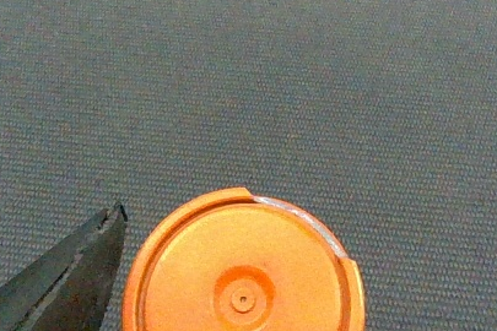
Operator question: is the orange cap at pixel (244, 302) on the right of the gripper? no
